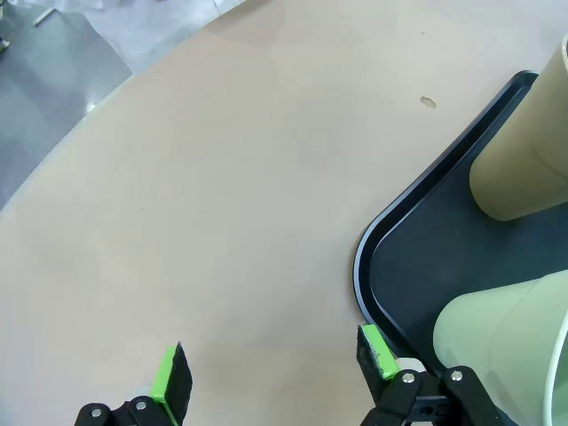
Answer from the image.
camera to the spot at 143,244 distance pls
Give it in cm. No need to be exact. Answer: 26 cm
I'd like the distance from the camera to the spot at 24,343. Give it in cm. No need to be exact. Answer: 25 cm
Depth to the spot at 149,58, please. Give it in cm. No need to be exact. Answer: 31 cm
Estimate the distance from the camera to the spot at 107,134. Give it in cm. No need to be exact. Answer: 29 cm
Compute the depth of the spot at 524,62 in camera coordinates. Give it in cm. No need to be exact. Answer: 26 cm
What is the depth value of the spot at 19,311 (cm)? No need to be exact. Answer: 26 cm
